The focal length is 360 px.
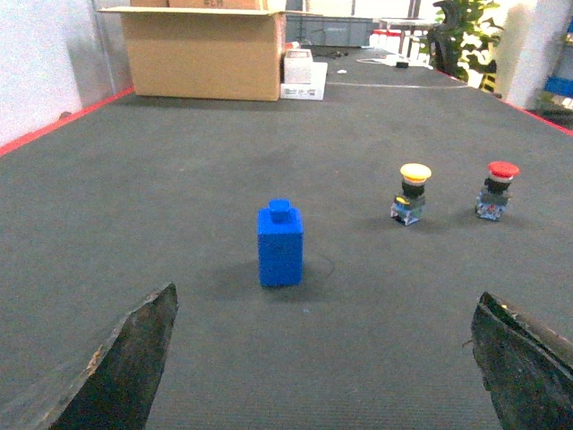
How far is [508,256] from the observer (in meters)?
0.460

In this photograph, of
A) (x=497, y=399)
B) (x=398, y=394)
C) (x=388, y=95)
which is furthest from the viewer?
(x=388, y=95)

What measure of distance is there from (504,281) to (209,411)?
0.349m

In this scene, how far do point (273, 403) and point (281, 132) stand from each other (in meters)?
0.704

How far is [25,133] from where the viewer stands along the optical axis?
0.839 m

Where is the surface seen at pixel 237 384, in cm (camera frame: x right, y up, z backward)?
(-4.8, -13.4, -30.1)

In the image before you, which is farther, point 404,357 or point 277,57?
point 277,57

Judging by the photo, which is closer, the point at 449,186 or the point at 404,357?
the point at 404,357

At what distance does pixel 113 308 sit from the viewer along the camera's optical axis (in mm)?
367

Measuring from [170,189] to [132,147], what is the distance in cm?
24.7

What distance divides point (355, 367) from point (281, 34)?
1.094m

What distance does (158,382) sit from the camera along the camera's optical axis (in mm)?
90

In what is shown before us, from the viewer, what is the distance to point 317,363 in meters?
0.320

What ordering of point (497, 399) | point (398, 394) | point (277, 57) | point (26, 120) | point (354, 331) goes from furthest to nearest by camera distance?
point (277, 57), point (26, 120), point (354, 331), point (398, 394), point (497, 399)

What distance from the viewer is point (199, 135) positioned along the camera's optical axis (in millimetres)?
844

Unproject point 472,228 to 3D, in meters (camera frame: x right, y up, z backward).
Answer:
(0.251, -0.007, -0.513)

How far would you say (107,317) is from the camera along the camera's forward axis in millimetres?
356

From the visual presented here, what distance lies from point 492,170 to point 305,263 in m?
0.298

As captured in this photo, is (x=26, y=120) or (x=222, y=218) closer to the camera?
(x=222, y=218)

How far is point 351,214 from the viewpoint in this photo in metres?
0.542

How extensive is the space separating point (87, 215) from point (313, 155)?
0.435m

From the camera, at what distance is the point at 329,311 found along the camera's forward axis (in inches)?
14.64

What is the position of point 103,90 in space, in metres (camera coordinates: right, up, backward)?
(-0.609, 0.426, -1.140)
